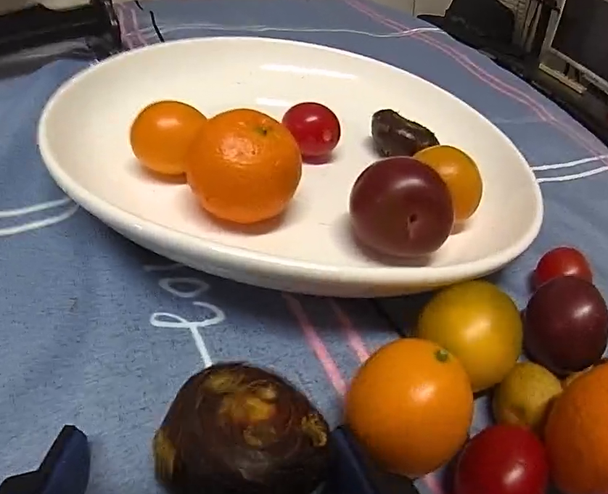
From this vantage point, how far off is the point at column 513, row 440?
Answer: 4.2 in or so.
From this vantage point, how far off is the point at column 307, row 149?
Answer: 8.7 in or so.
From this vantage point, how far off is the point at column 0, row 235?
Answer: 6.3 in or so.
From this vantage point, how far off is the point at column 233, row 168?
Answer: 6.4 in or so.
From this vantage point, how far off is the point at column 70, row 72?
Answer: 12.4 in or so.
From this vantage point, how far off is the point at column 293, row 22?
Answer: 19.5 in or so.
